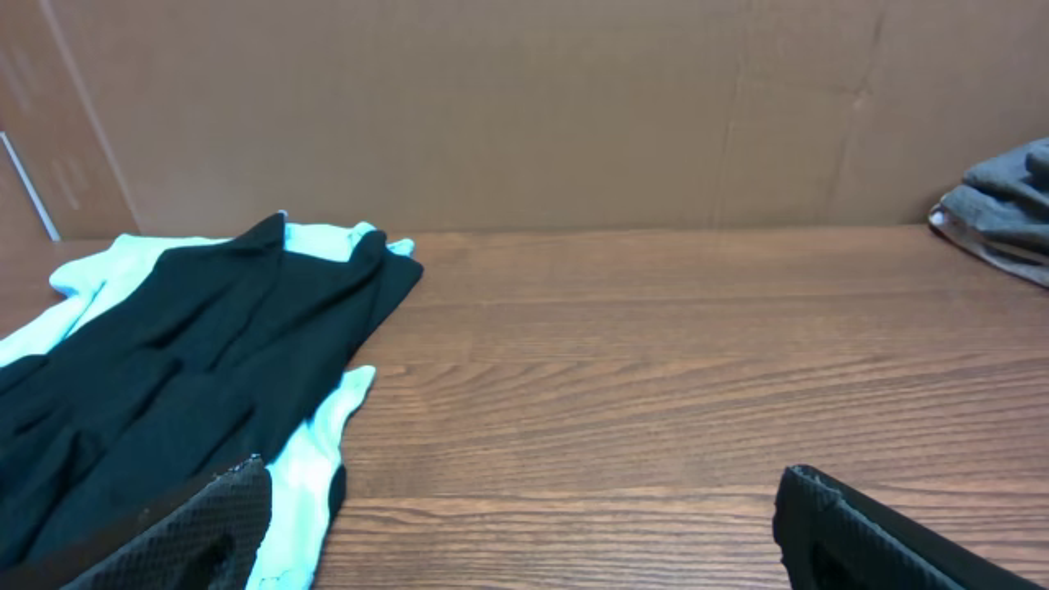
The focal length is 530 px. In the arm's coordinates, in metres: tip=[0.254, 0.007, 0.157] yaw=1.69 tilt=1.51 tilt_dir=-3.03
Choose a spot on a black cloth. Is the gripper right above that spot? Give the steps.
Black cloth: at (181, 387)
Going straight down, the gripper lands: below the picture
Gap right in the picture ≈ -0.210 m
Gap up in the picture ≈ 0.187 m
Picture right, in the arm's axes = (cos(yaw), sin(yaw)) = (cos(1.69), sin(1.69)) = (-0.119, 0.993)
Picture up, in the arm's axes = (-sin(yaw), cos(yaw)) = (-0.993, -0.119)
Move = gap right × picture right + gap up × picture up = -0.210 × (-0.119, 0.993) + 0.187 × (-0.993, -0.119) = (-0.161, -0.231) m
Target = tip + move = (0.254, 0.007) + (-0.161, -0.231) = (0.093, -0.224) m
Length of the move = √((-0.161)² + (-0.231)²) = 0.282 m
Lined up (within 0.02 m)? 0.282 ≥ 0.02, so no
